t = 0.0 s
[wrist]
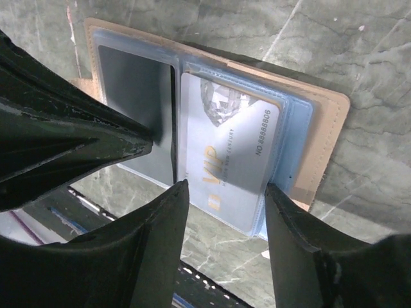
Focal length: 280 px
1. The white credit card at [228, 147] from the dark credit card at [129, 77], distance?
72 millimetres
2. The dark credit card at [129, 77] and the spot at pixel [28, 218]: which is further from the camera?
The spot at pixel [28, 218]
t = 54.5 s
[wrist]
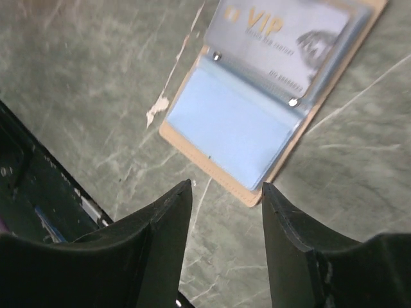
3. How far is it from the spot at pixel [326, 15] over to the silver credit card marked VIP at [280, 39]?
30 millimetres
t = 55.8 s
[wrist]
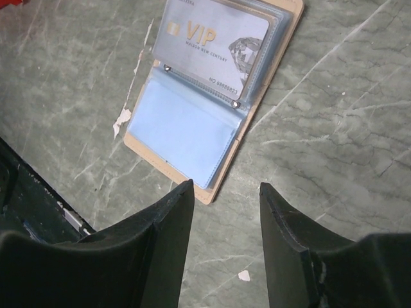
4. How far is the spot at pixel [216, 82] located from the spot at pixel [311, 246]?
151 millimetres
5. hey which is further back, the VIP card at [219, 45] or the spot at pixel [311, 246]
The VIP card at [219, 45]
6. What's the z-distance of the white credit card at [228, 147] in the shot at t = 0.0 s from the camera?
145 millimetres
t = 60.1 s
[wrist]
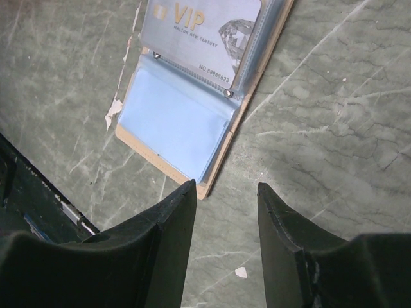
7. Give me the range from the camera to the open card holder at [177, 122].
207 millimetres
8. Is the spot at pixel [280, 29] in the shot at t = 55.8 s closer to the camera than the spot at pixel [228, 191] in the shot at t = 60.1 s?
Yes
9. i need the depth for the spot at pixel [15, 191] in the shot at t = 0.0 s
144 millimetres
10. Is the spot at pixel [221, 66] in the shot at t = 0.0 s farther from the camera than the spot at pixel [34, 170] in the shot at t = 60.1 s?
No
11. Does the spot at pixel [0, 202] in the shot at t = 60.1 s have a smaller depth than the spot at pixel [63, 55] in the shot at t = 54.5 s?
No
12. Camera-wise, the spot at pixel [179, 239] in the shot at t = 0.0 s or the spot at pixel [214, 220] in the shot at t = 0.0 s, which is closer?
The spot at pixel [179, 239] in the shot at t = 0.0 s
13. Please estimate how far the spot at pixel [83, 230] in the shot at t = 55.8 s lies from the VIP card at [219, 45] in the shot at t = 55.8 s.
245 millimetres
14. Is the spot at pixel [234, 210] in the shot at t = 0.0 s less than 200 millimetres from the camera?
Yes
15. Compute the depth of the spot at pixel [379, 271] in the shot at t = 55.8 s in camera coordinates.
29 millimetres
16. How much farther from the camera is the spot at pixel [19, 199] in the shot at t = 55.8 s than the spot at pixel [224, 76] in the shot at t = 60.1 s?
210 millimetres
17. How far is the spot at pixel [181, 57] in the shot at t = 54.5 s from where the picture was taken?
236 millimetres
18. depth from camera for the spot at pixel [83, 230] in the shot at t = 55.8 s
317 millimetres
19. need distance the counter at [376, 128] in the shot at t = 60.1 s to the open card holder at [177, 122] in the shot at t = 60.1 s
131 millimetres
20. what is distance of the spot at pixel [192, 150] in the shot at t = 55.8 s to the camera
217 millimetres
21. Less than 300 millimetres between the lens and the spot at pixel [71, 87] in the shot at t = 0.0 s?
Yes
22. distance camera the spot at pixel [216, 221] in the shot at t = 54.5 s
222 millimetres
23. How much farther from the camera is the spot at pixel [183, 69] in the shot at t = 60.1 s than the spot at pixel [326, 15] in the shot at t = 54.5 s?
44 millimetres
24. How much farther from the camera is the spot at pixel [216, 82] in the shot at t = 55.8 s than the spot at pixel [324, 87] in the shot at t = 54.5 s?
26 millimetres
